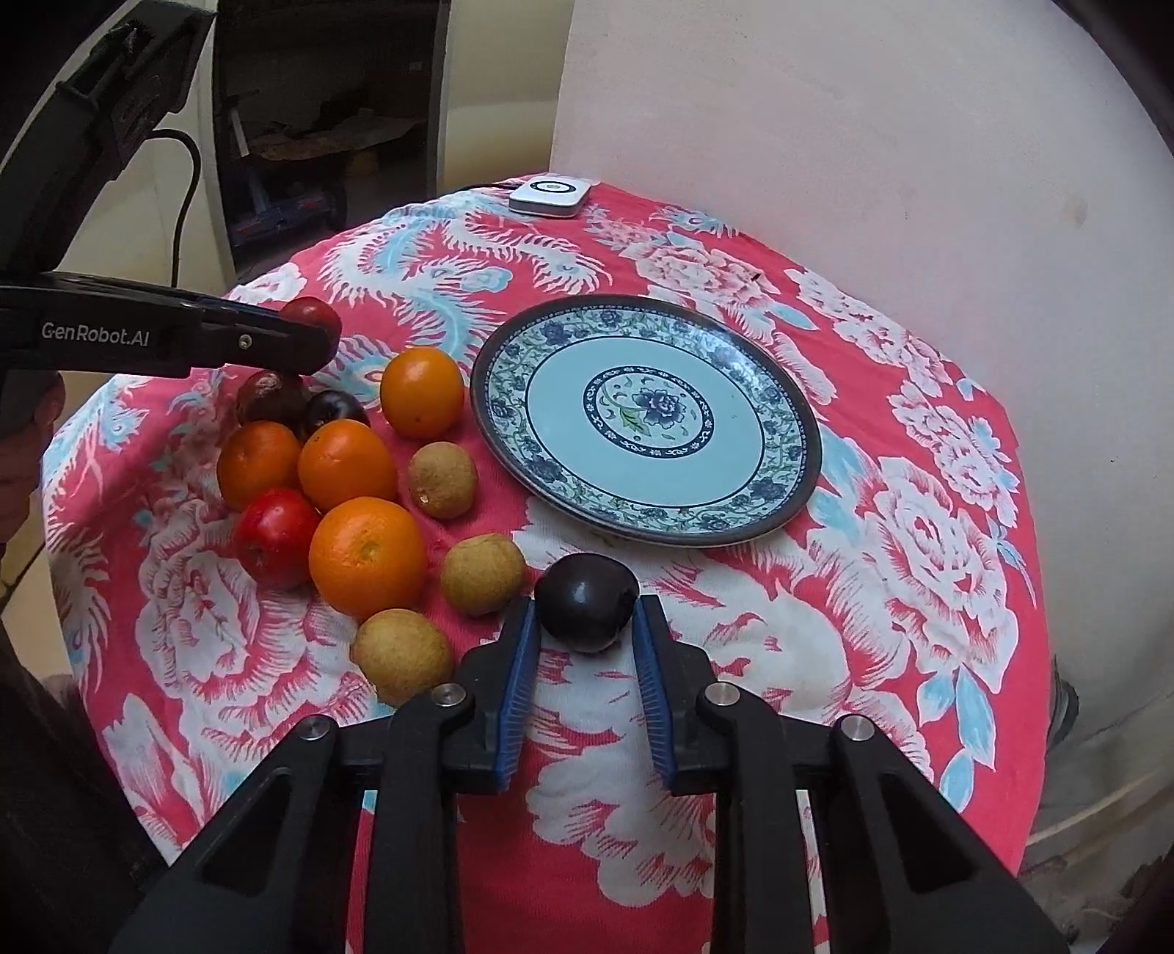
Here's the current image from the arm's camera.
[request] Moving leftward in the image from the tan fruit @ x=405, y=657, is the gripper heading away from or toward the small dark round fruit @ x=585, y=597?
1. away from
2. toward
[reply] 1
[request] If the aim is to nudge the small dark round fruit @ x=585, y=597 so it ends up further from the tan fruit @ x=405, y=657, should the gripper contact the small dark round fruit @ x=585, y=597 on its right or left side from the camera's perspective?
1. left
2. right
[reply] 1
